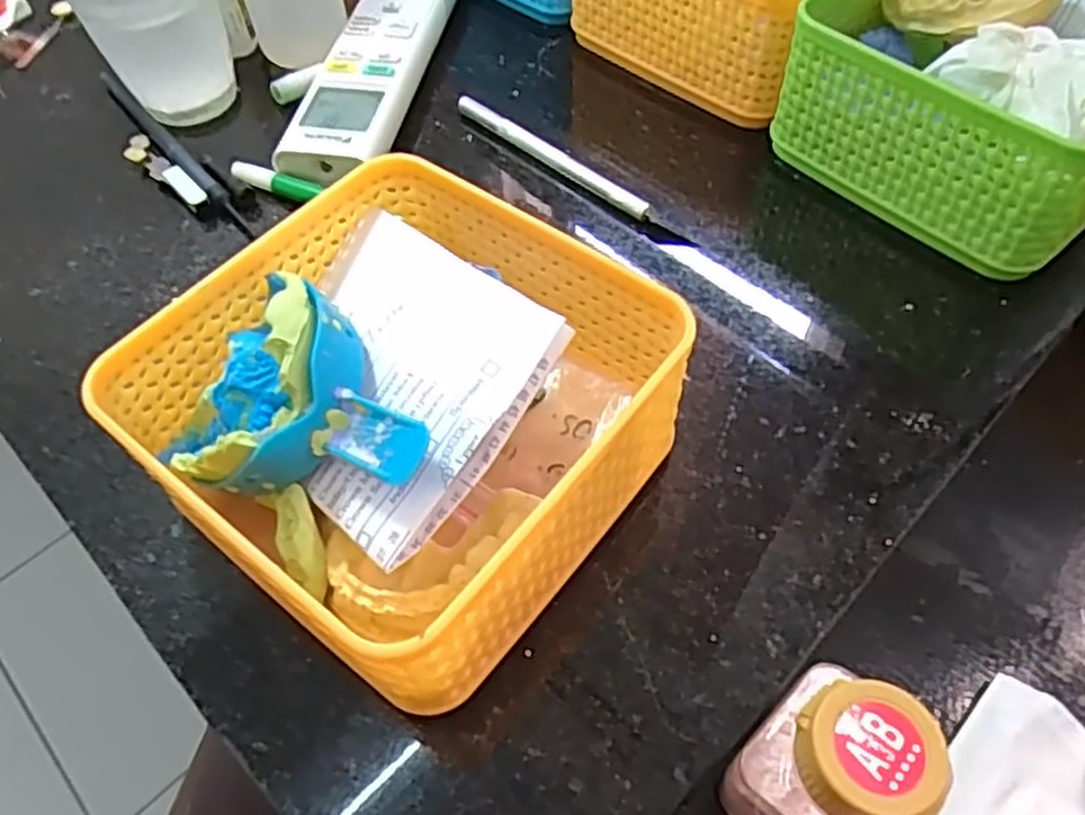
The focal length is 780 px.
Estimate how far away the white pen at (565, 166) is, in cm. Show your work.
Edge pixels: (457, 100), (648, 215)
Actual size across the line of sight ≈ 10.1 cm
Size in the image = √((648 - 457)² + (215 - 100)²) = 223 px
Depth = focal length × actual size / size in the image = 780 × 10.1 / 223 = 35.3 cm
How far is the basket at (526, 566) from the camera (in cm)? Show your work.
Edge pixels: (236, 253), (589, 556)
Actual size across the line of sight ≈ 14.4 cm
Size in the image = √((589 - 236)² + (556 - 253)²) = 465 px
Depth = focal length × actual size / size in the image = 780 × 14.4 / 465 = 24.2 cm
